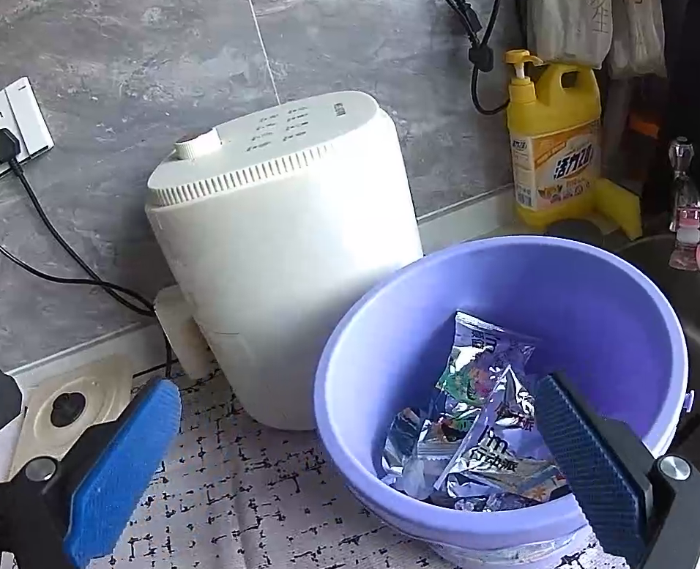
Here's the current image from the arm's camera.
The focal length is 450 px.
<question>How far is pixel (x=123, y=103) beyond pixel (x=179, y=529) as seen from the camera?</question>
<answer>By about 6.9 centimetres.</answer>
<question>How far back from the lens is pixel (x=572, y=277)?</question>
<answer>Estimated at 26.2 centimetres.</answer>
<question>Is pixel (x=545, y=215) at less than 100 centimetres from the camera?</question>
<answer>Yes</answer>
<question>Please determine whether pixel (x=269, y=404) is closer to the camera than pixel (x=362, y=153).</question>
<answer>No</answer>
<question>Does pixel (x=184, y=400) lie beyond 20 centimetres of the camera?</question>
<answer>Yes</answer>
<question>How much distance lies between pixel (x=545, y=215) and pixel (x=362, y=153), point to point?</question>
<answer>Roughly 37.4 centimetres in a straight line.</answer>
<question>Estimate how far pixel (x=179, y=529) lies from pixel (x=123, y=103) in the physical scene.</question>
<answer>Estimated: 42.9 centimetres.</answer>
